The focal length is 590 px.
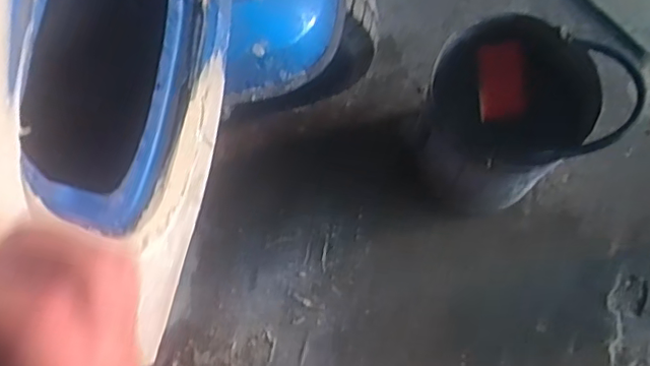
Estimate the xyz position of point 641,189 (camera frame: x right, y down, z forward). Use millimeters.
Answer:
(640, 13, 1202)

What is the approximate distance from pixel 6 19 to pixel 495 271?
1.11m

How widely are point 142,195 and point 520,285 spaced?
0.95 metres

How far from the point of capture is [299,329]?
1.20 metres

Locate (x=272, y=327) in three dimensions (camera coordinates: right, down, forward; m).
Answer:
(-0.106, 0.293, 1.202)

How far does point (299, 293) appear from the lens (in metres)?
1.21

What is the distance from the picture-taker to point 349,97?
132.1cm

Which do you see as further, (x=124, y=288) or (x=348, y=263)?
(x=348, y=263)

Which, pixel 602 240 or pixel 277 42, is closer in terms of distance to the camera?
pixel 277 42

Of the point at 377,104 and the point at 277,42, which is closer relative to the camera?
the point at 277,42

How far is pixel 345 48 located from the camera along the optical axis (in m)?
1.00

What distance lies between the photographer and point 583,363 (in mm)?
1160

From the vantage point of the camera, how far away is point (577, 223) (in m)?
1.22

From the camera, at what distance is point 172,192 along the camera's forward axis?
46.1 cm

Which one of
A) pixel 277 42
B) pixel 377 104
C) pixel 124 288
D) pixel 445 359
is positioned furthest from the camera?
pixel 377 104

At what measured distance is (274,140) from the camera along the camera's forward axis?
129.8 cm

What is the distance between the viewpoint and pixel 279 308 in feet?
3.96

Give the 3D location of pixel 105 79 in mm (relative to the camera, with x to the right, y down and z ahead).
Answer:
(-171, -80, 463)

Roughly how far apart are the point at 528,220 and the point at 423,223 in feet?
0.71

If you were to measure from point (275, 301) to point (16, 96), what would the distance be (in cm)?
100.0

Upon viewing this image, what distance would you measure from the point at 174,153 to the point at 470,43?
69.1 cm

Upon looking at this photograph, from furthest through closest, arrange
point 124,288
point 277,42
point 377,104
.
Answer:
point 377,104 > point 277,42 > point 124,288

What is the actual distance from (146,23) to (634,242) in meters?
1.07
